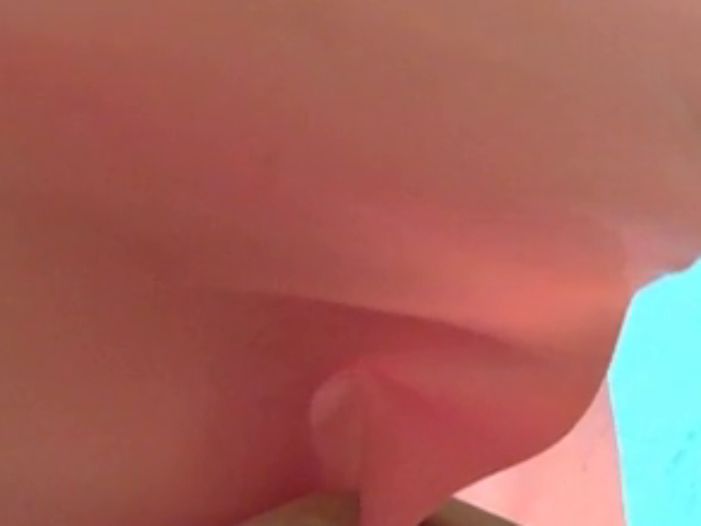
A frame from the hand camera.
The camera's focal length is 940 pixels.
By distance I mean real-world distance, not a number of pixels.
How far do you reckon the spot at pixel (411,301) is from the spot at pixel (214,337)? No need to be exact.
roughly 2cm
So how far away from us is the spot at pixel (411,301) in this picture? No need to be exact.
roughly 10cm
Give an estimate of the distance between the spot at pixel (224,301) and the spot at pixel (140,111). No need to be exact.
roughly 2cm
